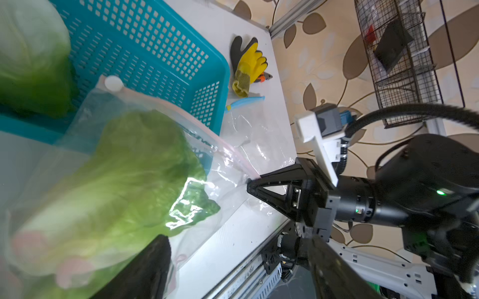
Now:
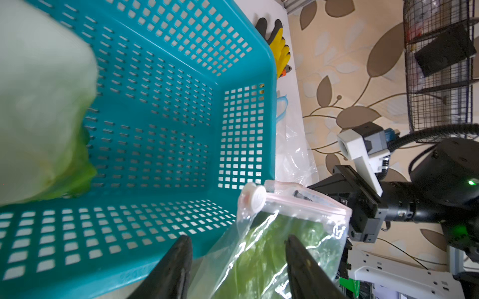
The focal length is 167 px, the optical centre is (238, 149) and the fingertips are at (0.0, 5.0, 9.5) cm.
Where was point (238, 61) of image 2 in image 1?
[201, 66]
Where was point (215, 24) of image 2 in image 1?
[172, 33]
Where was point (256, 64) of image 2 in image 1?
[213, 67]
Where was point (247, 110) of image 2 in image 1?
[206, 101]
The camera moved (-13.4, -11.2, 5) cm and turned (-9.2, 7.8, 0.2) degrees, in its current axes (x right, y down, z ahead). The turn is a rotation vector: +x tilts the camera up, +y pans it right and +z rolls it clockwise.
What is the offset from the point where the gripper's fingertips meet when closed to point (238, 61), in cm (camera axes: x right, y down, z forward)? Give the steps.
Match in image 1: (201, 66)
Lens distortion: small
With the camera's turn undone = (201, 66) rotated by (9.2, -7.8, -0.2) degrees = (170, 25)
Disparity in x = 170 - 238 = -68 px
Pixels from centre = 170 - 238 = -68 px
Depth = (focal length * move right - pixels from centre * move ahead) / disparity = (167 * (-13.4) - (-68) * 5) / (-68) = (-2237.8 - (-340)) / (-68) = -1897.8 / (-68) = 27.9 cm
Right of the camera ≈ 0.0 cm
Down from the camera ≈ -13.7 cm
Offset = (right, down, depth) - fingertips = (0.0, -13.7, 27.9) - (0.0, 5.0, 9.5) = (0.0, -18.7, 18.4) cm
Is that point where the fingertips would close? no
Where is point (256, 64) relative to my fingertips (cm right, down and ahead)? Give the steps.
Match in image 1: (213, 67)
Lens distortion: small
With the camera's turn undone = (213, 67) rotated by (9.2, -7.8, -0.2) degrees = (185, 27)
Disparity in x = 185 - 256 = -71 px
Pixels from centre = 185 - 238 = -53 px
Depth = (focal length * move right - pixels from centre * move ahead) / disparity = (167 * (-13.4) - (-53) * 5) / (-71) = (-2237.8 - (-265)) / (-71) = -1972.8 / (-71) = 27.8 cm
Right of the camera ≈ 2.9 cm
Down from the camera ≈ -13.2 cm
Offset = (right, down, depth) - fingertips = (2.9, -13.2, 27.8) - (0.0, 5.0, 9.5) = (2.9, -18.2, 18.3) cm
Is that point where the fingertips would close? no
